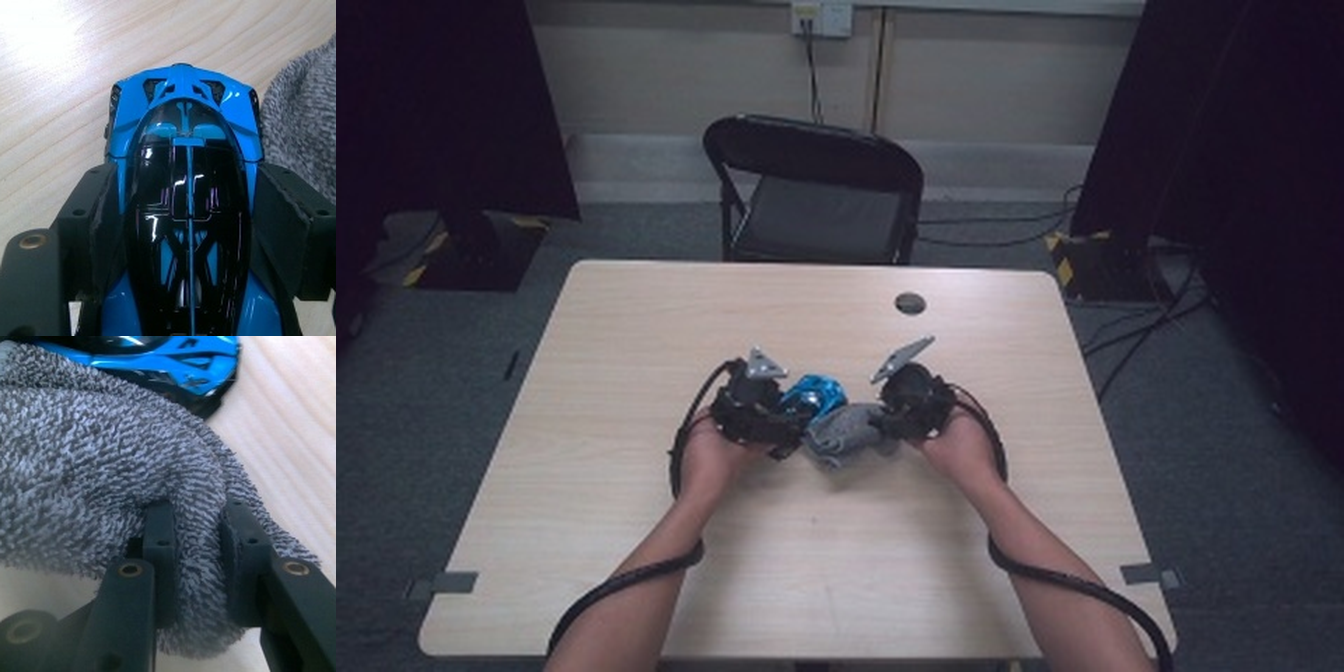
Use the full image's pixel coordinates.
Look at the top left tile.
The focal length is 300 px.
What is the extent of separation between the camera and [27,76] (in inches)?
6.63

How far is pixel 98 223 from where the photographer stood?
73 millimetres

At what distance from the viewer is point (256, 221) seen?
9.3 cm

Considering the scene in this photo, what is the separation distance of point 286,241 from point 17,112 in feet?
0.467

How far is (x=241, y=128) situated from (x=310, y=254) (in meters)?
0.058

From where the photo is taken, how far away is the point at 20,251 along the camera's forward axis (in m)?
0.061

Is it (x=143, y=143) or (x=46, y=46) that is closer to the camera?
(x=143, y=143)

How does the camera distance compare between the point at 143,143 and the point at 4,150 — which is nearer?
the point at 143,143

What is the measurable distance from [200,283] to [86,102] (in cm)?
11.7

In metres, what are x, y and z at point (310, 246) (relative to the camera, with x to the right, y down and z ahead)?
(0.031, 0.017, 0.067)

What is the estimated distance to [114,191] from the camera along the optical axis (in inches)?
3.47

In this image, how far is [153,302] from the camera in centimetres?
7.8

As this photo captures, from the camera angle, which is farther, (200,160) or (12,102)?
(12,102)

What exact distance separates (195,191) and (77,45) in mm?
139

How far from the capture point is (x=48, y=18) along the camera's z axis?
0.194 meters

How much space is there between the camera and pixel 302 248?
2.70 inches

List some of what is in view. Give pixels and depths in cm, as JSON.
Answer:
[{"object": "blue toy car", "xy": [187, 210], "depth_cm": 8.7}]

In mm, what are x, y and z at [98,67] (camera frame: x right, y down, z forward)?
(-40, -58, 175)
